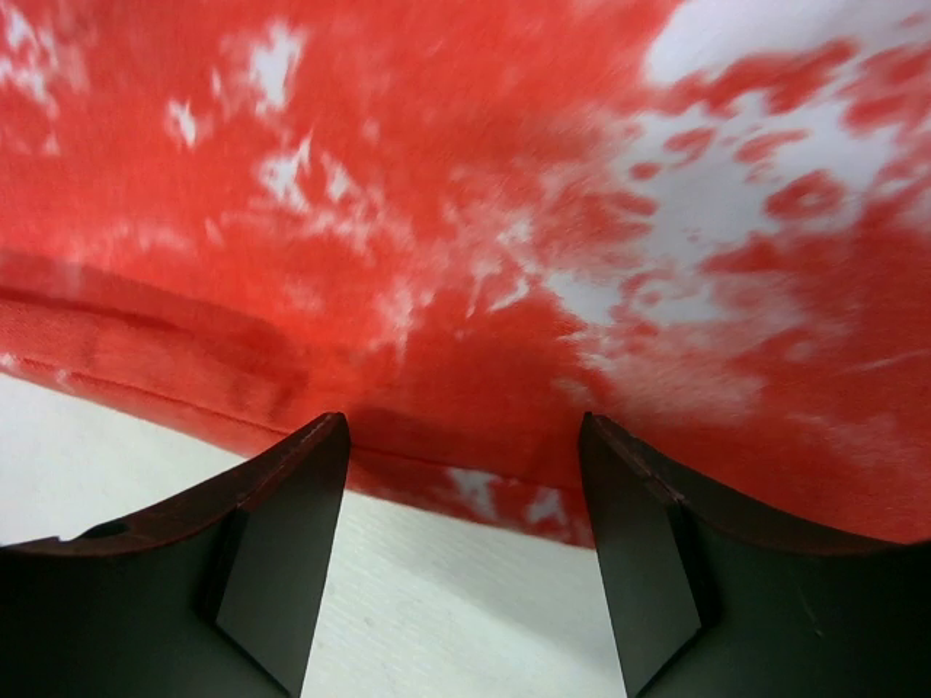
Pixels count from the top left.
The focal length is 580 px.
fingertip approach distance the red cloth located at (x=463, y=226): 37 mm
